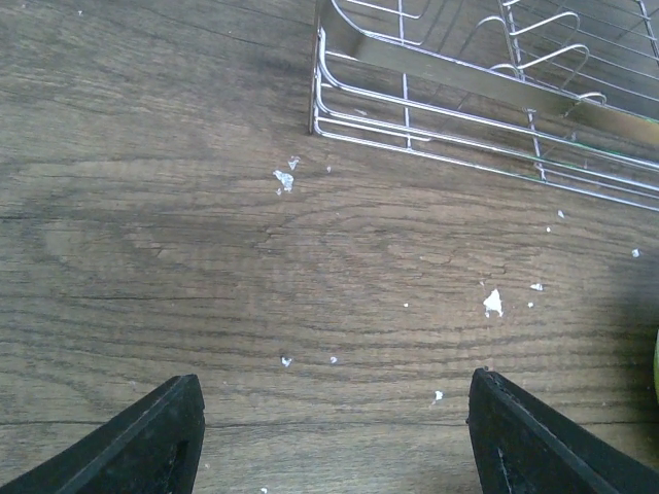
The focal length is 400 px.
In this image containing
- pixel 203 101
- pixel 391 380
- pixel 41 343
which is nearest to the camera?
pixel 41 343

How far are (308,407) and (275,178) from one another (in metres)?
0.139

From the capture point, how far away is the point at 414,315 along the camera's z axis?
0.255 meters

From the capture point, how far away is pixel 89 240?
212 millimetres

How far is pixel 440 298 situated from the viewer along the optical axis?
0.264 meters

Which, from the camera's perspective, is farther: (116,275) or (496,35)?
(496,35)

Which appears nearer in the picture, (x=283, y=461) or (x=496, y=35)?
(x=283, y=461)

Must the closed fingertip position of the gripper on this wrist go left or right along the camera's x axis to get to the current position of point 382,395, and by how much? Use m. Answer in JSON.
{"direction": "right", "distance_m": 0.027}

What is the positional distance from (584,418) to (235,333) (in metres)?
0.235

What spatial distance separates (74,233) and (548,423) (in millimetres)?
228

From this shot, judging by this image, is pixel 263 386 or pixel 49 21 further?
pixel 49 21

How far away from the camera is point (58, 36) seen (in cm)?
24.7

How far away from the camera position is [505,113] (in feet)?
1.146

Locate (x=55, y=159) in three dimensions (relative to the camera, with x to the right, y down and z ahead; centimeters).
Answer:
(-15.4, -5.1, 22.1)

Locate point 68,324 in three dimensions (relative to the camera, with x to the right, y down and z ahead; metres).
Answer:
(-0.130, 0.036, 0.196)

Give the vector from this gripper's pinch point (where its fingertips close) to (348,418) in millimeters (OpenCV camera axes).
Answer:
(8, 57, 126)

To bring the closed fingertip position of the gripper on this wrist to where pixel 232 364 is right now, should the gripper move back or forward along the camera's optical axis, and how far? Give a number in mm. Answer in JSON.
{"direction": "forward", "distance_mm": 117}

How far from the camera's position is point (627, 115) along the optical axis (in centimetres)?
20.0

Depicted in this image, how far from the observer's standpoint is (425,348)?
0.817ft

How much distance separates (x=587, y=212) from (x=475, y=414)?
31.3 cm

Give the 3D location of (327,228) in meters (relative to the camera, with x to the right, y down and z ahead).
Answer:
(-0.004, -0.014, 0.257)

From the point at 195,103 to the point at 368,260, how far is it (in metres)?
0.151

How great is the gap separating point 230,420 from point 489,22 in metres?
0.413

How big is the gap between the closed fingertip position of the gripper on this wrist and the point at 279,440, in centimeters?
13.1

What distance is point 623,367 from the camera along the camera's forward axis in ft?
0.953

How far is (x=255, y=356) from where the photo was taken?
0.712 ft

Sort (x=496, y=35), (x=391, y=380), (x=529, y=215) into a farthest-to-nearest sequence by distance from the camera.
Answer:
(x=496, y=35) > (x=529, y=215) > (x=391, y=380)
